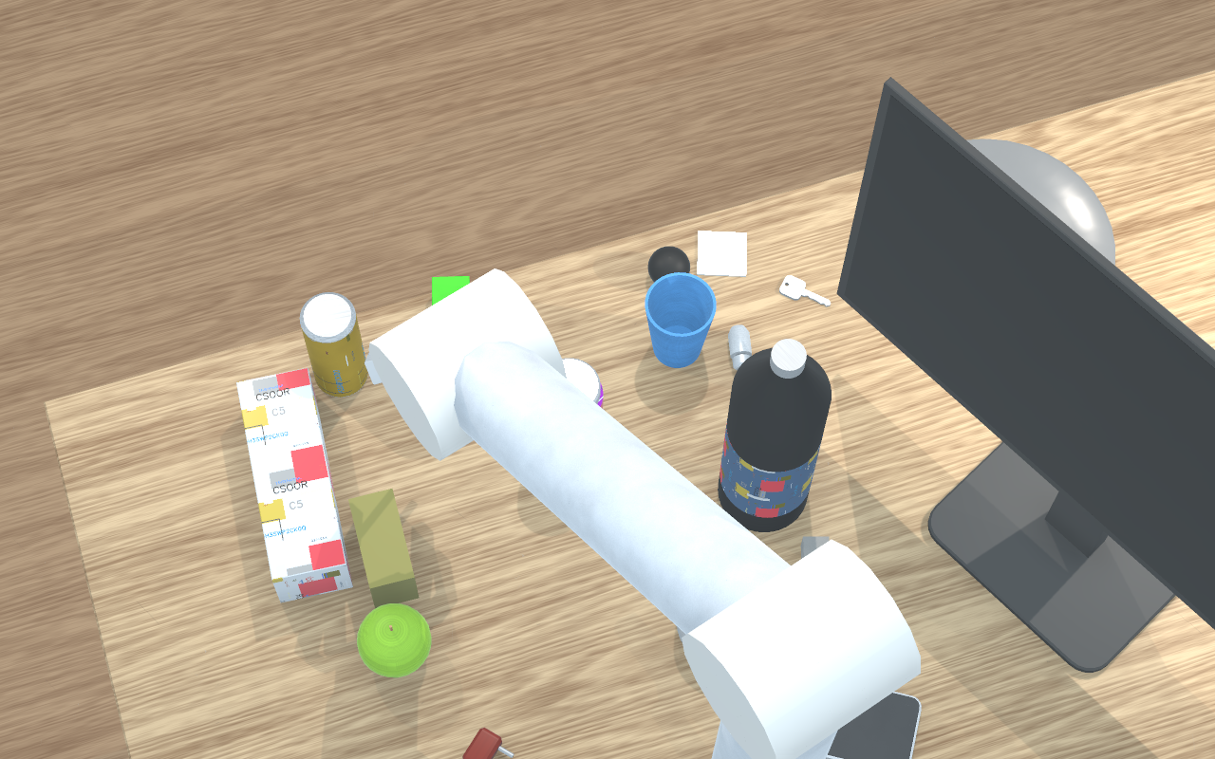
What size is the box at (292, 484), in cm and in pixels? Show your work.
Physical size ≈ 21.7 cm
Edge pixels: (271, 374), (314, 595)
Apparent size = √((314 − 271)² + (595 − 374)²) = 225 px
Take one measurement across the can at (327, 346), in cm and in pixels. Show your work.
Physical size ≈ 5.1 cm
Edge pixels: (308, 351), (360, 338)
Apparent size = √((360 − 308)² + (351 − 338)²) = 54 px
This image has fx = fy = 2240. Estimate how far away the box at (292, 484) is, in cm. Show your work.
Depth = focal length × physical size / apparent size = 2240 × 21.7 / 225 = 216.0 cm
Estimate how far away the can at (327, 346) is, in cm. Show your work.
Depth = focal length × physical size / apparent size = 2240 × 5.1 / 54 = 211.6 cm
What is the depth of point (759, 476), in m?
2.035
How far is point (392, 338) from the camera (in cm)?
171.6
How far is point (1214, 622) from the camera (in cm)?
200.3
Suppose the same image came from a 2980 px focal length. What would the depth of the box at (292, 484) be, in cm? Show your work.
Depth = focal length × physical size / apparent size = 2980 × 21.7 / 225 = 287.4 cm
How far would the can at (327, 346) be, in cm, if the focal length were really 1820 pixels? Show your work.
Depth = focal length × physical size / apparent size = 1820 × 5.1 / 54 = 171.9 cm
